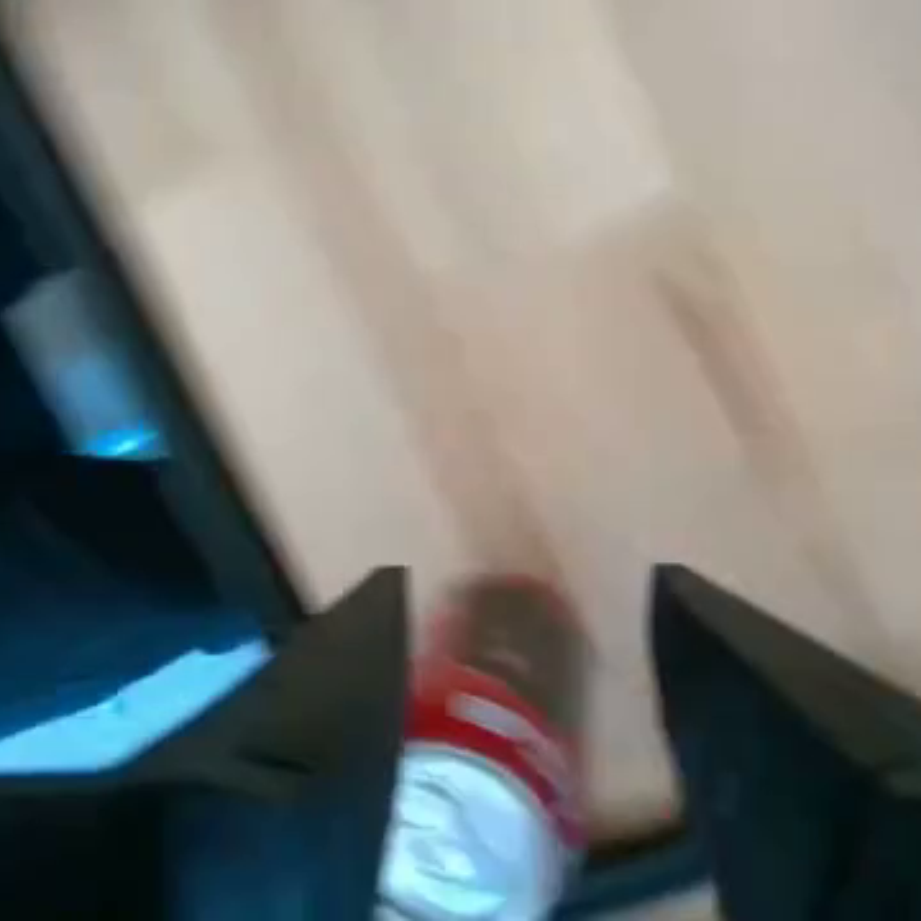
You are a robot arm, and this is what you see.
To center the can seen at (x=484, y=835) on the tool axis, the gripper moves 0.7cm to the left and 9.2cm down.
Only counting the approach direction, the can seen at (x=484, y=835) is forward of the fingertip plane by 5.3cm.
